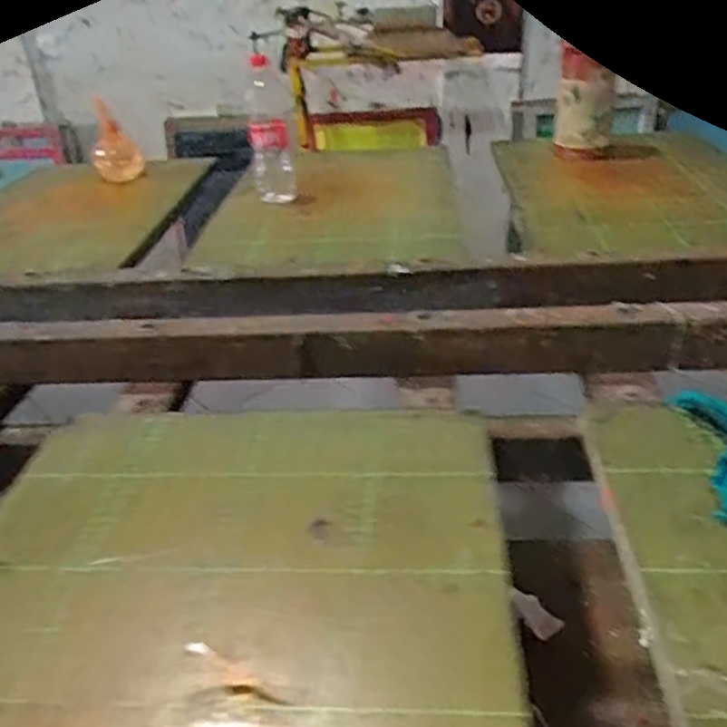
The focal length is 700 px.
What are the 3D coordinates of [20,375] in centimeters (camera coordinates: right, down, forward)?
(-41.3, 1.5, 83.8)

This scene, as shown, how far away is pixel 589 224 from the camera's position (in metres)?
1.007

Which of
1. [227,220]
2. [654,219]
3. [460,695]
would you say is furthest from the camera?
[227,220]

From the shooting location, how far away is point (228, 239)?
3.872 ft

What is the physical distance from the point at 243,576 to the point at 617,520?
0.285m

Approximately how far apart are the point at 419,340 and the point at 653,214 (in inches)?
21.17

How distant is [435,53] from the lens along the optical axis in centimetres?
258.3

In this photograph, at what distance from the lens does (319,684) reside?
0.421 m

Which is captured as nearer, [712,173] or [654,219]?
[654,219]

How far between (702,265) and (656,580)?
452 mm

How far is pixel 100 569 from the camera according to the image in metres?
0.517

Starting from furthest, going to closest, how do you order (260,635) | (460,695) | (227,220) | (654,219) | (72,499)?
(227,220), (654,219), (72,499), (260,635), (460,695)

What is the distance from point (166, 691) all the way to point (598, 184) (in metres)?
1.050

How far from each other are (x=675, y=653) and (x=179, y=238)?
129.2 centimetres

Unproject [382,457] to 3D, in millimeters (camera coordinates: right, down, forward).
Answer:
(17, 82, 609)

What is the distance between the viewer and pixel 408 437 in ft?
2.054

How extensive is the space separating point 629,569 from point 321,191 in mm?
1003

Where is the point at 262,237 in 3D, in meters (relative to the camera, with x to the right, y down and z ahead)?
(-0.176, -0.220, 1.211)

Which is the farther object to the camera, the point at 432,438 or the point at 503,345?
the point at 503,345

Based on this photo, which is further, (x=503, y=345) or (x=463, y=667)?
(x=503, y=345)

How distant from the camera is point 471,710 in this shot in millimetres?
392

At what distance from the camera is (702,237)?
94.8 centimetres

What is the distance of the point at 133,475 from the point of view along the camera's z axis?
0.606 m
